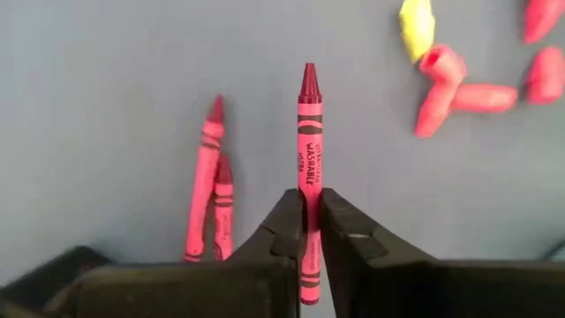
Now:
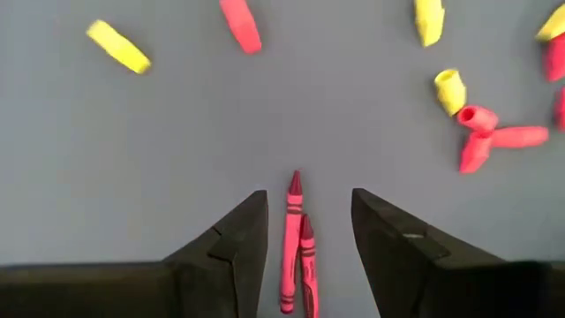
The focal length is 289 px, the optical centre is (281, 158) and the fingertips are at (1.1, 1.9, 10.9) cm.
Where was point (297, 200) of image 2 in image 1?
[216, 133]
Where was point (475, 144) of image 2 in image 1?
[435, 100]
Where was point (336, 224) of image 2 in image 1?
[263, 173]
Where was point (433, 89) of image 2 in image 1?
[397, 22]
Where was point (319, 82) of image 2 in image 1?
out of view
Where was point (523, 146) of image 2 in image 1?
[488, 109]
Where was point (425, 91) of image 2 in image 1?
[387, 25]
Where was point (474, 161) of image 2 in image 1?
[432, 121]
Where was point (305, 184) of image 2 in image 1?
[229, 114]
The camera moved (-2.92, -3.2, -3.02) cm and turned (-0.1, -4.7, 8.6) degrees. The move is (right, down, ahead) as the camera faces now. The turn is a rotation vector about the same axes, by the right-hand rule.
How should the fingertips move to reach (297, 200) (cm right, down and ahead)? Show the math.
Match in image 1: (216, 133)
Lens distortion: small
With the camera's turn undone = (216, 133) rotated by (0.1, 4.7, -8.6) degrees = (237, 141)
Shift in x = 237 - 297 = -60 px
Pixels from centre = 237 - 281 = -44 px
Depth = (focal length · move right - pixels from centre · move ahead) / shift = (289 · (-2.92) - (-44) · (-3.02)) / (-60) = (-843.88 - 132.88) / (-60) = -976.76 / (-60) = 16.3 cm
Right of the camera = (x - centre x) · depth / focal length = (297 - 281) · 16.3 / 289 = 0.9 cm
Down from the camera = (y - centre y) · depth / focal length = (200 - 158) · 16.3 / 289 = 2.4 cm
Offset = (right, down, depth) - fingertips = (0.9, 2.4, 16.3) - (1.1, 1.9, 10.9) = (-0.2, 0.5, 5.4) cm
Between the fingers? no
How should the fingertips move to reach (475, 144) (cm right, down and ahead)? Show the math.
Match in image 1: (435, 100)
Lens distortion: small
With the camera's turn undone = (435, 100) rotated by (0.1, 4.7, -8.6) degrees = (456, 71)
Shift in y = 71 - 144 = -73 px
Pixels from centre = 71 - 158 = -87 px
Depth = (focal length · move down - pixels from centre · move ahead) / shift = (289 · (-3.2) - (-87) · (-3.02)) / (-73) = (-924.8 - 262.74) / (-73) = -1187.54 / (-73) = 16.3 cm
Right of the camera ≈ 11.1 cm
Down from the camera ≈ -0.8 cm
Offset = (right, down, depth) - fingertips = (11.1, -0.8, 16.3) - (1.1, 1.9, 10.9) = (10.0, -2.7, 5.4) cm
Between the fingers? no
